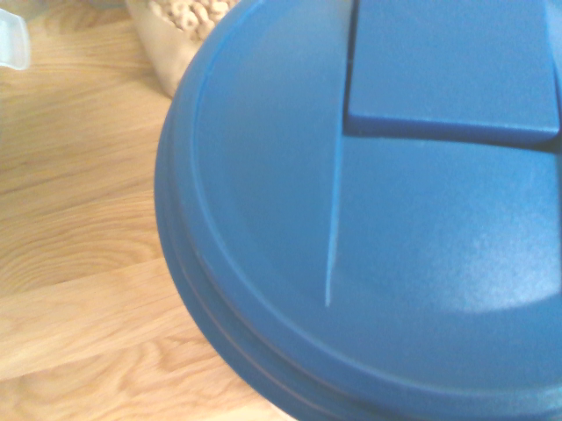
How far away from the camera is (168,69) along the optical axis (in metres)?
0.354

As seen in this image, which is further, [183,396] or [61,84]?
[61,84]

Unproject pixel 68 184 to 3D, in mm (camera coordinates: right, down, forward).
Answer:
(-136, -13, 342)

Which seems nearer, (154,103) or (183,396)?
(183,396)

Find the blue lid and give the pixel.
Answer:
(264, 175)

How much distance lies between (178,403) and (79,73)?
23.3cm

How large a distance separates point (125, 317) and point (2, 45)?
0.657 feet

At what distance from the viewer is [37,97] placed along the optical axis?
36.6cm

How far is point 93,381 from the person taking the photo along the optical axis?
0.297 metres

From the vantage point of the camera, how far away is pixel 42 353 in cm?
30.1

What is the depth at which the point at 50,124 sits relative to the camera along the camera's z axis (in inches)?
14.12

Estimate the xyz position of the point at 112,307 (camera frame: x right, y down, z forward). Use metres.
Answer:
(-0.099, 0.060, 0.312)

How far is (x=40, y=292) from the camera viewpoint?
0.315 meters

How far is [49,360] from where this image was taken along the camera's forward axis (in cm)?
30.0

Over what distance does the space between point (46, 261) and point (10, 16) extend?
6.88 inches

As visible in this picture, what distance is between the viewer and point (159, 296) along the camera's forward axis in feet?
1.035

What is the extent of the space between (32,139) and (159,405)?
0.629 feet

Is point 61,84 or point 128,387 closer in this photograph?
point 128,387
